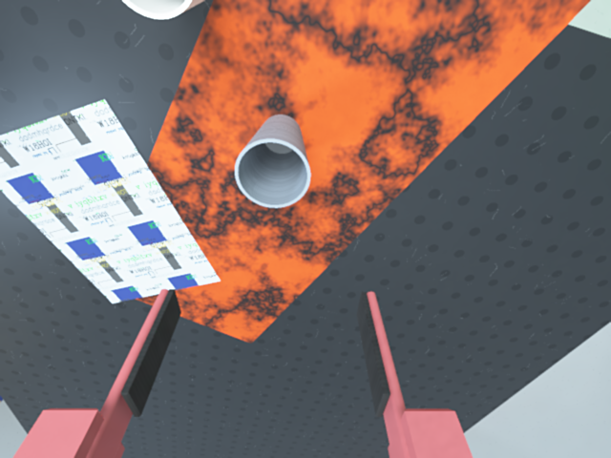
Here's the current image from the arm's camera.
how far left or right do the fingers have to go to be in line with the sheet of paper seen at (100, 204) Approximately 26.3 cm to the left.
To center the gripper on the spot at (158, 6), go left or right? Left, I think.
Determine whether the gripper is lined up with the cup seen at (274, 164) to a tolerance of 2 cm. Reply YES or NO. NO.
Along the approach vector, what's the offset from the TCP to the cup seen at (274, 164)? 24.8 cm along the approach axis.
